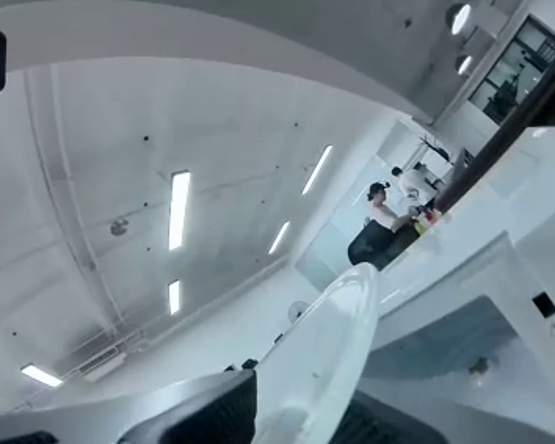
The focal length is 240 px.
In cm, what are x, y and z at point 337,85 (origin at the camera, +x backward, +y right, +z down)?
(-181.9, 47.9, -113.1)

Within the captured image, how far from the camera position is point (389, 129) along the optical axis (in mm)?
4136

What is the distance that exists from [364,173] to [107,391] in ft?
21.527

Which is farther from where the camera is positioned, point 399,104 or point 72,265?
point 399,104

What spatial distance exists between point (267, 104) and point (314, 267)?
4060 mm

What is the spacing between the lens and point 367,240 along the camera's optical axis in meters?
1.385

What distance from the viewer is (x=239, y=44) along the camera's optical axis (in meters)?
1.045

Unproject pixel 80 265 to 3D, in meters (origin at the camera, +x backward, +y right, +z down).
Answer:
(-2.458, -2.465, 0.467)

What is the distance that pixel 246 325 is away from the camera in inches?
192.10

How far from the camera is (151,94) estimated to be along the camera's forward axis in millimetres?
2093

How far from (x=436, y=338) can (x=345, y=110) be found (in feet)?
14.255

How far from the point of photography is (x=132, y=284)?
3.478 metres

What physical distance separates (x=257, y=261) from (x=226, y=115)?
3828 mm

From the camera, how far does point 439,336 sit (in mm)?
399

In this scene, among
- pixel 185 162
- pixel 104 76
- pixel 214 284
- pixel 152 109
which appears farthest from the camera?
pixel 214 284

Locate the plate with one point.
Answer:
(306, 375)

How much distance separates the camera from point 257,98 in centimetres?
295.0

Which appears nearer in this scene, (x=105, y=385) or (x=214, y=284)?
(x=105, y=385)
